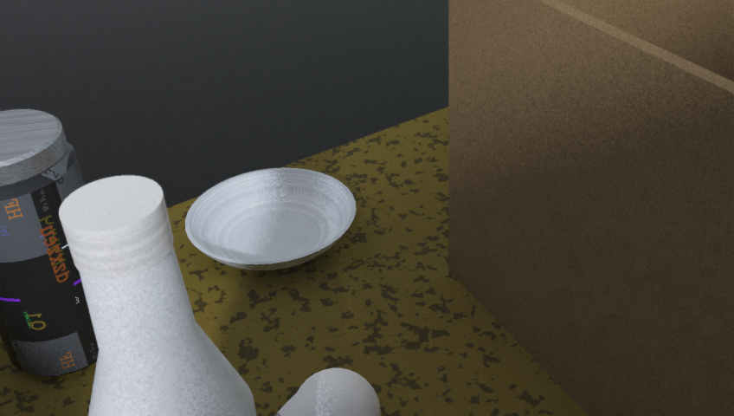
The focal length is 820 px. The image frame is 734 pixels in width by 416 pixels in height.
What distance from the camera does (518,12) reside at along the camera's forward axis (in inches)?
16.04

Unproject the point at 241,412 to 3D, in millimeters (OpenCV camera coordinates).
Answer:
(-44, 71, 283)

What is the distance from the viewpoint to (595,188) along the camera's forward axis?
39.3 cm

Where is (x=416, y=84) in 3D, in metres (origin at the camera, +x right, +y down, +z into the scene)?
(0.169, -0.418, 2.766)

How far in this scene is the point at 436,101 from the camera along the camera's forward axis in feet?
8.69

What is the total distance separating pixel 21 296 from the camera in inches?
18.34

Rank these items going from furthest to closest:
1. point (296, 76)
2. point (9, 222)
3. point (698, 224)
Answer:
point (296, 76) > point (9, 222) > point (698, 224)

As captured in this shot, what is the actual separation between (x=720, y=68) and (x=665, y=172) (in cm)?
28.9

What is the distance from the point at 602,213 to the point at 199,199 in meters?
0.33

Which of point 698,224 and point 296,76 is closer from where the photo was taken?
point 698,224

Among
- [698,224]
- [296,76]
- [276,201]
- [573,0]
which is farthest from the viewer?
[296,76]

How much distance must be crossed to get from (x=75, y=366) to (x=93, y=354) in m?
0.01

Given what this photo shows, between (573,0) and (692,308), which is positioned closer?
(692,308)

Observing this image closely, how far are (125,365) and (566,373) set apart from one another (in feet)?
0.95

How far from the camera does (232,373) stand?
28.8cm

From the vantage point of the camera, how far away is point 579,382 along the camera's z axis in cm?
45.8

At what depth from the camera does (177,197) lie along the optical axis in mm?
2254

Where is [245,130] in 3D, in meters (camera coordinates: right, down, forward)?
(-0.381, -0.243, 2.558)

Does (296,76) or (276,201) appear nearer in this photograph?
(276,201)

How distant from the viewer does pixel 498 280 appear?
51.0cm

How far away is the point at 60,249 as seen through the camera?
461 mm

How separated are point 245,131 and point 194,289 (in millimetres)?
2020
